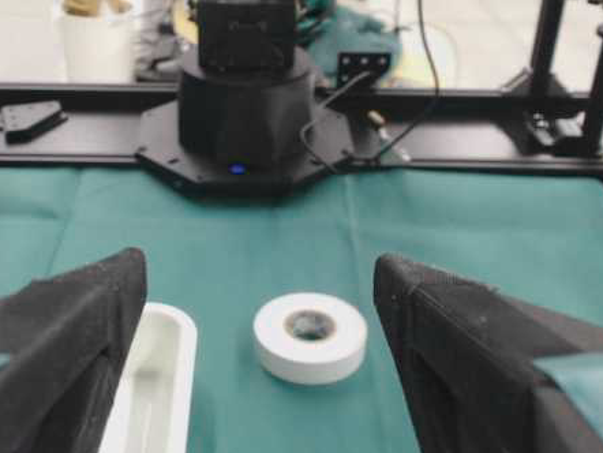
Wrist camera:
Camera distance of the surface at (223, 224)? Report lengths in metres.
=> 0.741 m.
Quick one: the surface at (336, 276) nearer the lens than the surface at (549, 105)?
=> Yep.
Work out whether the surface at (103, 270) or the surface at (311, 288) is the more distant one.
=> The surface at (311, 288).
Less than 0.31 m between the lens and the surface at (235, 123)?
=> Nope.
